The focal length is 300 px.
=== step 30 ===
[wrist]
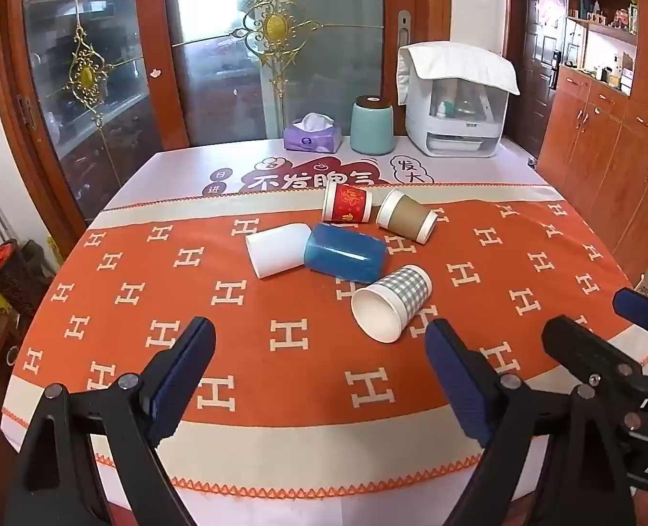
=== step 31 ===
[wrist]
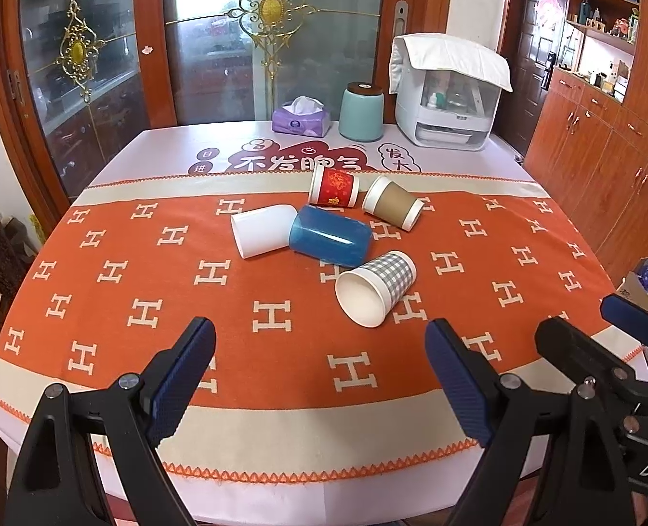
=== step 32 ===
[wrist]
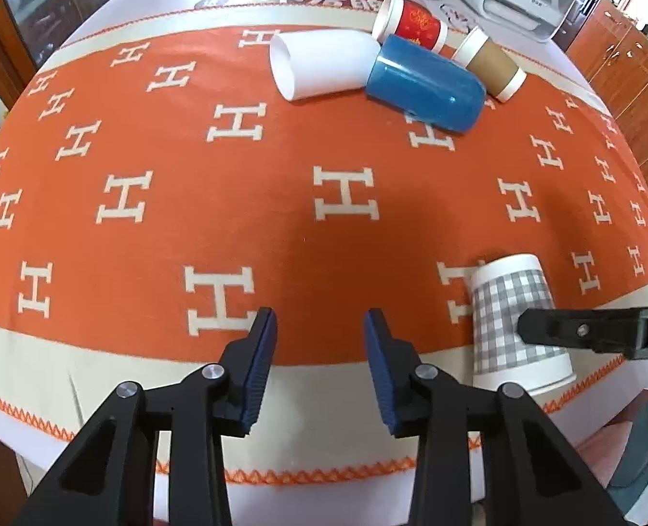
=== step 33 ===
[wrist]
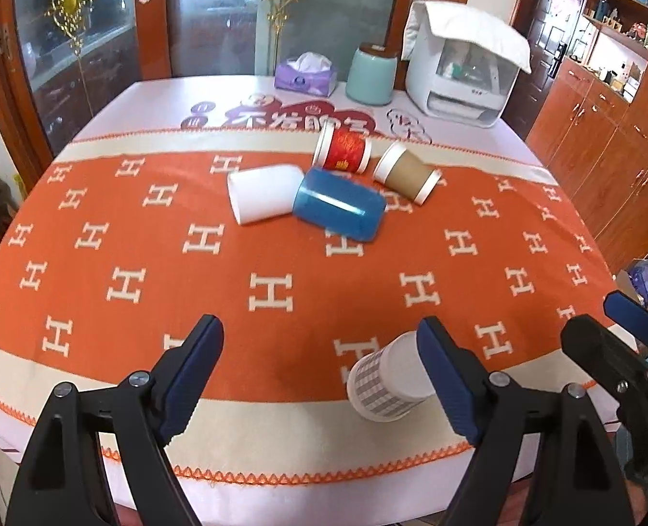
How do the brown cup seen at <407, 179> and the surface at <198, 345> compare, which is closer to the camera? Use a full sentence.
In this photo, of the brown cup seen at <407, 179> and the surface at <198, 345>, the one closer to the camera is the surface at <198, 345>.
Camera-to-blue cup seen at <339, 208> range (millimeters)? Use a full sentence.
The blue cup seen at <339, 208> is at a depth of 339 mm.
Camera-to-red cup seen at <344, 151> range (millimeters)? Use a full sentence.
Relative to the camera, the red cup seen at <344, 151> sits at a depth of 406 mm.
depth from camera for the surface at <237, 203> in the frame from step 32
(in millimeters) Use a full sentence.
The range from the camera to the surface at <237, 203> in the frame from step 32 is 199 mm.
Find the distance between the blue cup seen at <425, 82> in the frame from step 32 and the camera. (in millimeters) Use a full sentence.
The camera's distance to the blue cup seen at <425, 82> in the frame from step 32 comes out to 204 mm.
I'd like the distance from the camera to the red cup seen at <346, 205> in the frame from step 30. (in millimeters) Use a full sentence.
The red cup seen at <346, 205> in the frame from step 30 has a depth from the camera of 471 mm.
